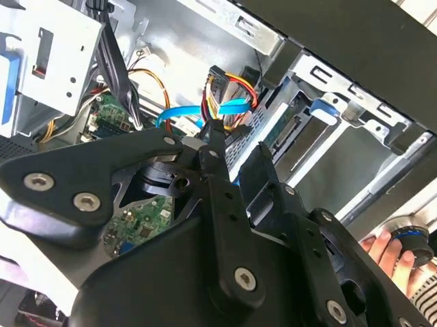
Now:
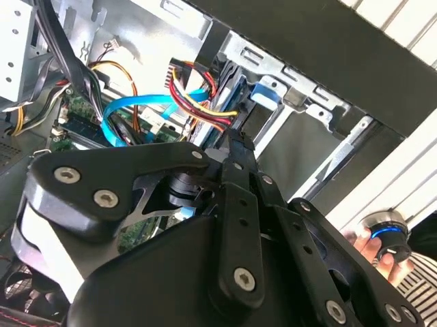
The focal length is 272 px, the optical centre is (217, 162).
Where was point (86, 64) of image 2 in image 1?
hidden
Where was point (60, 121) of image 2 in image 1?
[91, 129]
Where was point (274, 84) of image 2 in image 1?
[336, 101]
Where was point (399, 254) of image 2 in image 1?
[419, 259]
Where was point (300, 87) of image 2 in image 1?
[365, 104]
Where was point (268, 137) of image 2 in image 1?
[321, 150]
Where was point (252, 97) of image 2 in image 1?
[311, 113]
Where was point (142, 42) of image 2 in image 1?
[174, 50]
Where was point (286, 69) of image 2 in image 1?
[353, 87]
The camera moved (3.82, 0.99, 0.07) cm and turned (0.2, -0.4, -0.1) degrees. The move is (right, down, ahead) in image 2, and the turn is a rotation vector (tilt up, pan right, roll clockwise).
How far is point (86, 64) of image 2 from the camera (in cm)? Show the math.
Same point in image 1: hidden, so can't triangulate
Depth ≈ 25.7 cm
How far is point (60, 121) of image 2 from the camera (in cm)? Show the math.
Same point in image 1: (91, 129)
Lens distortion: small
Without the rotation = (91, 129) rotated by (-0.2, 0.4, 0.1) degrees = (93, 130)
Disparity in x = 93 - 60 = 33 px
Pixels from centre = 93 - 217 = -124 px
Depth = (focal length * move right - pixels from centre * move ahead) / disparity = (272 * 3.82 - (-124) * 0.07) / 33 = (1039.04 - (-8.68)) / 33 = 1047.72 / 33 = 31.7 cm
